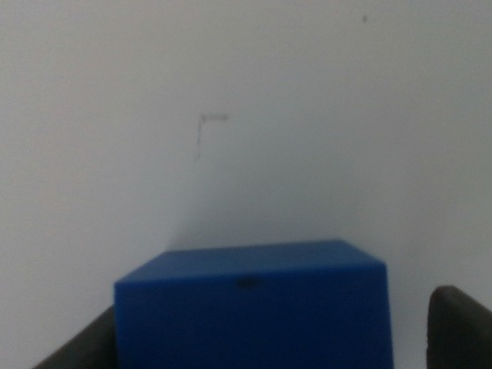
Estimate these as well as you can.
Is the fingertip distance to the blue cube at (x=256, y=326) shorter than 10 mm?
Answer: no
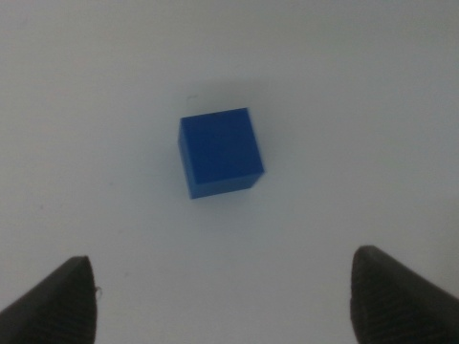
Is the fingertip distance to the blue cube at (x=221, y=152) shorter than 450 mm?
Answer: yes
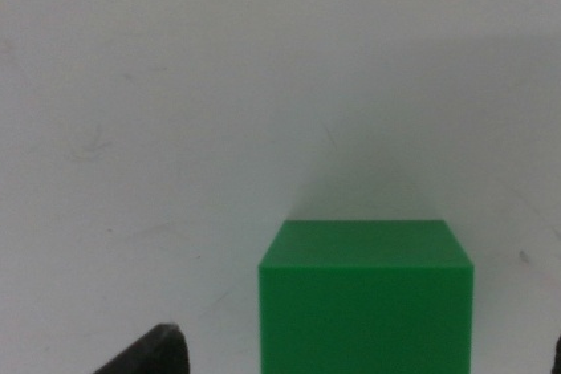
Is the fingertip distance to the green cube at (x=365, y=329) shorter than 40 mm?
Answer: yes
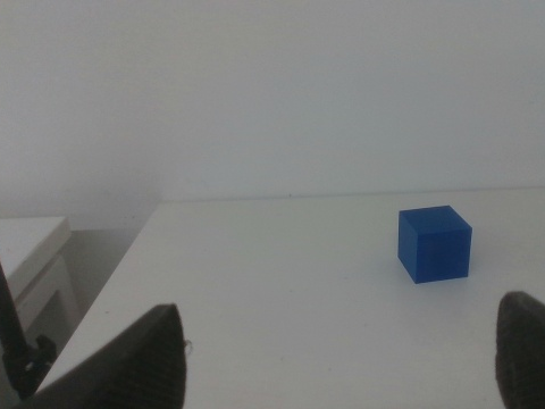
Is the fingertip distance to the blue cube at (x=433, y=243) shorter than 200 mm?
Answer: no
